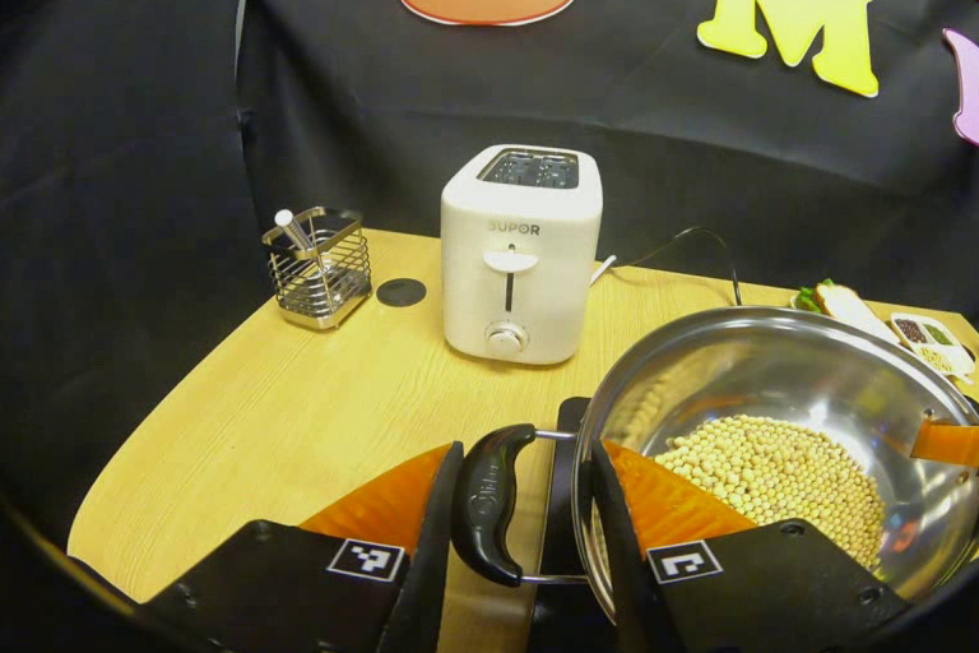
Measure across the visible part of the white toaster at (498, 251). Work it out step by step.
Actual span ≈ 10.3 cm
Edge pixels: (441, 246), (594, 262)
Span in pixels = √((594 − 441)² + (262 − 246)²) = 154 px
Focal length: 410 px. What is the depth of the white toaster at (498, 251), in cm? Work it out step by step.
Depth = focal length × actual span / span in pixels = 410 × 10.3 / 154 = 27.4 cm
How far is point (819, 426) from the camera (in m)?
0.216
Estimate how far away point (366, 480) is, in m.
0.199
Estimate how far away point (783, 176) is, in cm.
52.4
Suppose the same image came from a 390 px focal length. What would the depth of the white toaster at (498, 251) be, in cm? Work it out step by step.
Depth = focal length × actual span / span in pixels = 390 × 10.3 / 154 = 26.1 cm
